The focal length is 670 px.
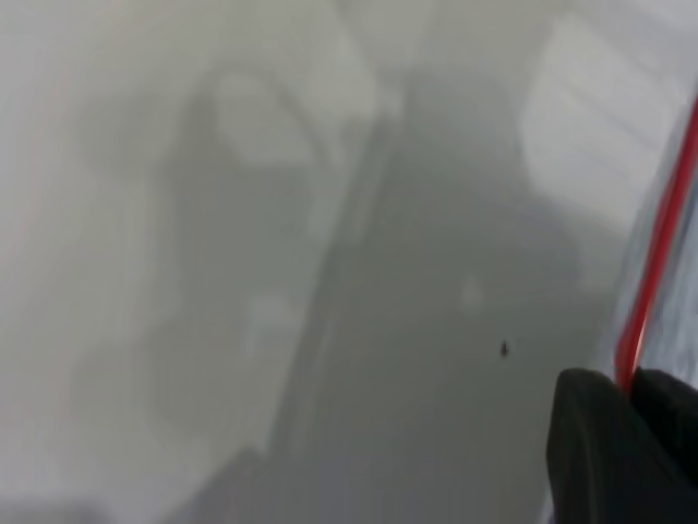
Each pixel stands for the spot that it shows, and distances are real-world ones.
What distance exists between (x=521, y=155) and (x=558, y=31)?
94mm

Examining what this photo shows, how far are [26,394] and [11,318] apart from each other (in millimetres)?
21

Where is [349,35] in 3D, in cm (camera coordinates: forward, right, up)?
(28.3, -0.3, 9.9)

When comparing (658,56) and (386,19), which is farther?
(658,56)

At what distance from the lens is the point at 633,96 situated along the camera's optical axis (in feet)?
1.244

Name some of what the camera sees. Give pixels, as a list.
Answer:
- red strip (657, 262)

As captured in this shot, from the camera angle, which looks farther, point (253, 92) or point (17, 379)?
point (253, 92)

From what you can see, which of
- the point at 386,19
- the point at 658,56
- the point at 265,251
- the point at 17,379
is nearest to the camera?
the point at 17,379

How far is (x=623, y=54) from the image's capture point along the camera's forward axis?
0.383 metres

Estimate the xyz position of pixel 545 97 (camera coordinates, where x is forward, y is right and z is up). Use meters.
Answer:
(0.340, 0.096, 0.087)

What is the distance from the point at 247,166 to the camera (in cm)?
23.6

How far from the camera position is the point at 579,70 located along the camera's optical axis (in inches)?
14.23

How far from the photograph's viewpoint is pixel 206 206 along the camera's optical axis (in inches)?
8.77

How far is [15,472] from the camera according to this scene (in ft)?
0.566

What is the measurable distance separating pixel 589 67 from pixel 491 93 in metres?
0.084

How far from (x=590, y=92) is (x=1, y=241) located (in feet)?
0.973

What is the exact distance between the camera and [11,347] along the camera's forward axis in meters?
0.179

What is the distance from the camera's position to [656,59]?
15.60 inches
